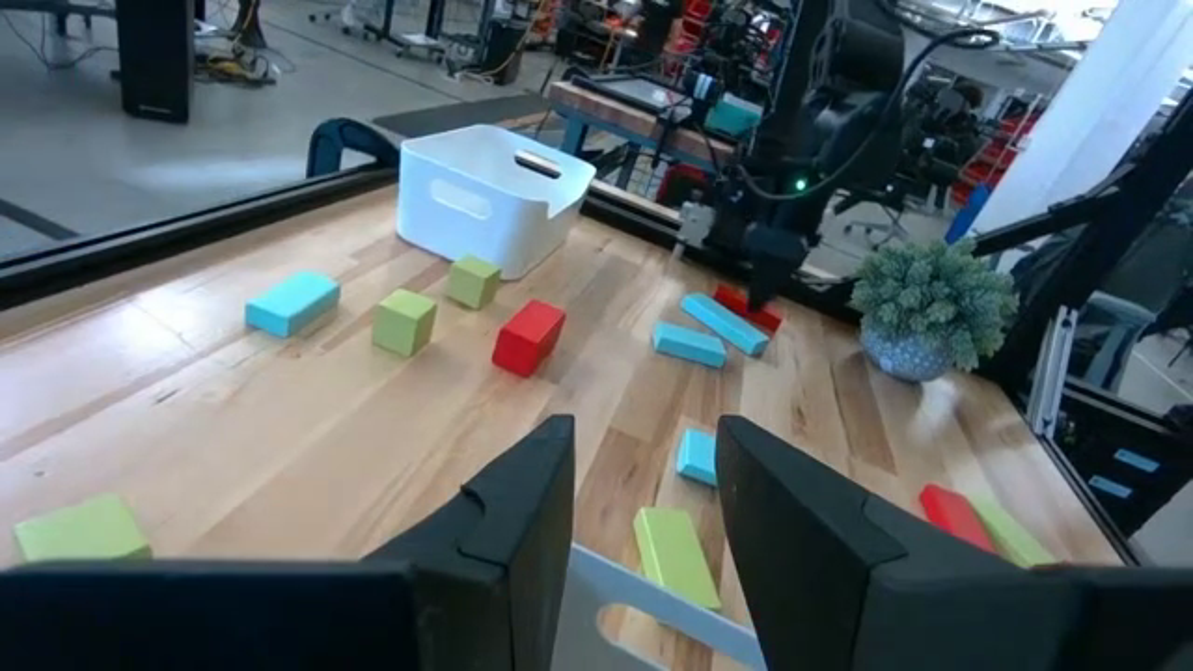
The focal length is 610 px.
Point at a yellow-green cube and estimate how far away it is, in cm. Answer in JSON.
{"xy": [403, 317], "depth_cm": 38.0}
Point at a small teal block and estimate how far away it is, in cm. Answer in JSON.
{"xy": [280, 314], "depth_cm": 36.2}
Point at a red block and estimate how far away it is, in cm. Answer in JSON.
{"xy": [528, 336], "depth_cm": 40.5}
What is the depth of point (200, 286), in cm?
38.0
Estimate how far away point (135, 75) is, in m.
2.81
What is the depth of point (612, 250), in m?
0.67
